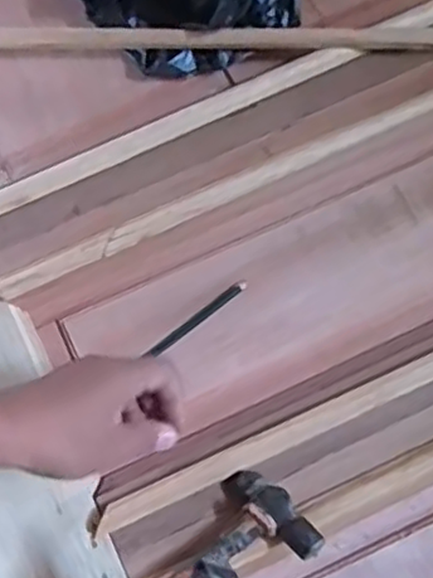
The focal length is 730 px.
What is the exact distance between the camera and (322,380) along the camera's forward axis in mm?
656

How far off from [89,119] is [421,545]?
48.0 cm

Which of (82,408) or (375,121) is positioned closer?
(82,408)

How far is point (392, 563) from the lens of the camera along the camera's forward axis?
2.052 ft

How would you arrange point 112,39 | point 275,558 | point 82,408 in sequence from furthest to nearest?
point 112,39 > point 275,558 > point 82,408

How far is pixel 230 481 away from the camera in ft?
2.011

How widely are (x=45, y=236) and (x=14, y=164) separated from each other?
3.28 inches

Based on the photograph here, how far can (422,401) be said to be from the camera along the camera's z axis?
0.652m

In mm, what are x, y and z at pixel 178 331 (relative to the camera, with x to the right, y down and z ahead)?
(-35, 38, 655)

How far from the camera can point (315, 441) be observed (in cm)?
63.0

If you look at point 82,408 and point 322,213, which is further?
point 322,213

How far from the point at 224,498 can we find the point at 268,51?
418 millimetres

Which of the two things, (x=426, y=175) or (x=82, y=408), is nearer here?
(x=82, y=408)

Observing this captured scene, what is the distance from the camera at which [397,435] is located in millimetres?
640

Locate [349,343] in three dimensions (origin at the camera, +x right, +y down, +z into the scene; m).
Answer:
(0.117, 0.049, 0.678)

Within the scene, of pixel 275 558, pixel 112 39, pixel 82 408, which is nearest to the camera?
pixel 82 408

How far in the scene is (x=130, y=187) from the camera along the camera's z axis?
0.676 m

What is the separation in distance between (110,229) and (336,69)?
0.271 meters

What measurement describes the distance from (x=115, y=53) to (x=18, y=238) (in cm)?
21.0

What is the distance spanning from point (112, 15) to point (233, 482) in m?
0.449

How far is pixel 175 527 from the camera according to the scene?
60.7 centimetres

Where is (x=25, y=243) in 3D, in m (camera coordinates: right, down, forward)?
(-0.175, -0.041, 0.656)

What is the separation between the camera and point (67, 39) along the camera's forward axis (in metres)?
0.686
